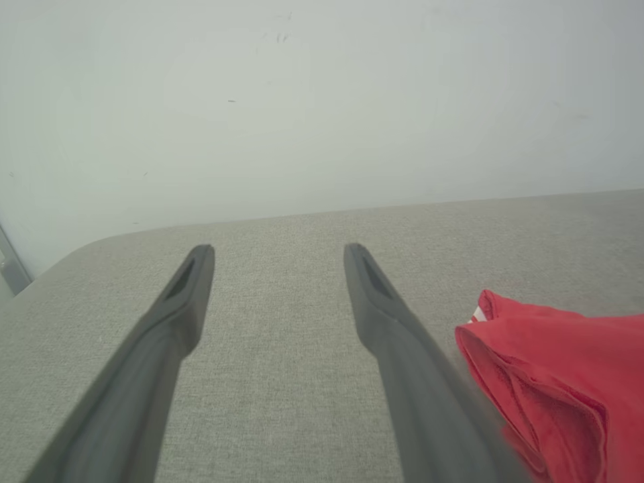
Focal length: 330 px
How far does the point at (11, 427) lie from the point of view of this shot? 21.7 cm
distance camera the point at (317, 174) 66.4 cm
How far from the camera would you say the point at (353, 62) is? 56.6 cm
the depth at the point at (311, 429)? 21.2 cm
